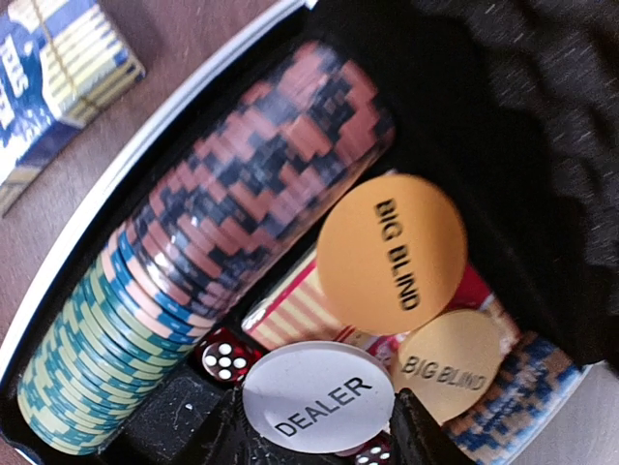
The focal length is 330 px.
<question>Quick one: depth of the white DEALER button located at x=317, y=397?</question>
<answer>9 centimeters</answer>
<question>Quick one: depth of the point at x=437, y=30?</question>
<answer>7 centimeters</answer>
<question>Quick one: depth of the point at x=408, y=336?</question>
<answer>10 centimeters</answer>
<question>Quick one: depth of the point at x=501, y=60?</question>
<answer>7 centimeters</answer>
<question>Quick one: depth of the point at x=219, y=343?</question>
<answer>10 centimeters</answer>
